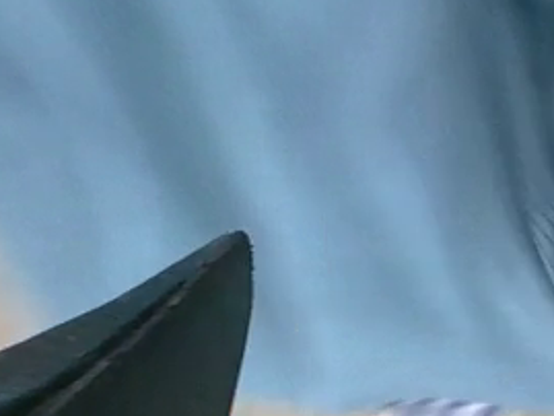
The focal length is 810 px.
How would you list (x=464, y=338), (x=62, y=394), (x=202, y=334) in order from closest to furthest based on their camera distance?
1. (x=62, y=394)
2. (x=202, y=334)
3. (x=464, y=338)

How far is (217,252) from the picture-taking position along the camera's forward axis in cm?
13.9

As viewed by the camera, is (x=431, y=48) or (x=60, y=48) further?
(x=60, y=48)

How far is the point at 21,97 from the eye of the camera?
0.765 ft

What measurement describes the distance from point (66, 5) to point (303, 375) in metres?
0.116

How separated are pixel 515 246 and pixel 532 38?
48 mm

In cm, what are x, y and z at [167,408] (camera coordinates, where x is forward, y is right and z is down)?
(11.3, -1.4, 2.6)

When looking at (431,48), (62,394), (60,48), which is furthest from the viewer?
(60,48)

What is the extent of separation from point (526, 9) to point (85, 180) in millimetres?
128

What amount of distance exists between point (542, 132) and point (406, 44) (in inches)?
1.48

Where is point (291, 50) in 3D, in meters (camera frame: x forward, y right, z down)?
(0.195, 0.004, -0.038)

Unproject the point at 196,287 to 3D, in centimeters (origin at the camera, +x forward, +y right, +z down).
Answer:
(12.3, -1.1, 1.1)

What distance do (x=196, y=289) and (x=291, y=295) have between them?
0.325ft

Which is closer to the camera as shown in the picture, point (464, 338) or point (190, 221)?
point (464, 338)

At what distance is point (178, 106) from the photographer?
0.713 ft

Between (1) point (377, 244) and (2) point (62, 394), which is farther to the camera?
(1) point (377, 244)

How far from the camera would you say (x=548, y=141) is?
0.589ft

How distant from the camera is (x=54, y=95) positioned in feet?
0.749

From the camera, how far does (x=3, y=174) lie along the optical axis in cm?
24.5

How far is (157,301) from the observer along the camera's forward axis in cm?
11.4

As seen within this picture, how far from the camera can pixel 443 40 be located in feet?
0.565

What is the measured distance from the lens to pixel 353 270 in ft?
0.676

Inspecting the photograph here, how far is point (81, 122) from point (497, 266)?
0.383 feet
